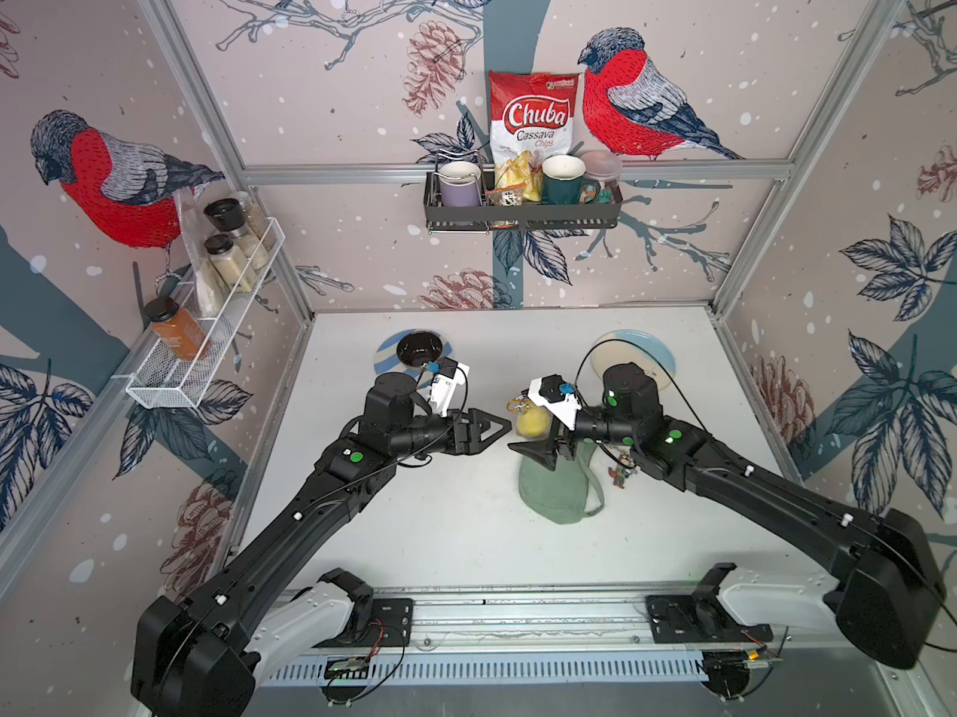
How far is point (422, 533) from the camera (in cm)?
89.5
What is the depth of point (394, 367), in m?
1.102
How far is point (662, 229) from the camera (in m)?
1.122
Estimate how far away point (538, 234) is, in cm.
113.3
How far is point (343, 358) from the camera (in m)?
1.134
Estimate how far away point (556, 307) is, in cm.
128.5
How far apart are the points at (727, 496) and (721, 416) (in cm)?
56.2
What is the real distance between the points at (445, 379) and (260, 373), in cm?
72.7
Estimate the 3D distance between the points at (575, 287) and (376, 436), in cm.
82.7
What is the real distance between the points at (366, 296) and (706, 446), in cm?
97.5
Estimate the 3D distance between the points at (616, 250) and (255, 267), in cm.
87.3
